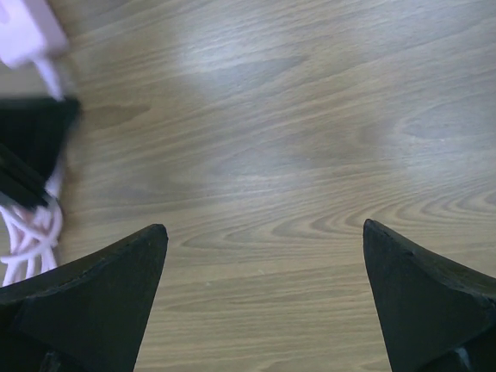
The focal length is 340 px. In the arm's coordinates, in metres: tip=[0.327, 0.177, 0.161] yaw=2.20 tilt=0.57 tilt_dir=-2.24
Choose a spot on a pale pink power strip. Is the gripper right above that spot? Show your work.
Pale pink power strip: at (31, 37)
Going straight down, the gripper lands at: (298, 158)
Error right in the image ≈ -0.189 m
Error up in the image ≈ 0.093 m
Image right, in the arm's axes = (cos(yaw), sin(yaw)) = (cos(2.20), sin(2.20)) = (-0.589, 0.808)
Image up, in the arm's axes = (-sin(yaw), cos(yaw)) = (-0.808, -0.589)
Move = error right × image right + error up × image up = -0.189 × (-0.589, 0.808) + 0.093 × (-0.808, -0.589) = (0.036, -0.207) m
New position = tip + move = (0.327, 0.177) + (0.036, -0.207) = (0.363, -0.030) m
Length of the move = √(0.036² + (-0.207)²) = 0.210 m
Lined up (within 0.02 m)? 0.210 ≥ 0.02, so no
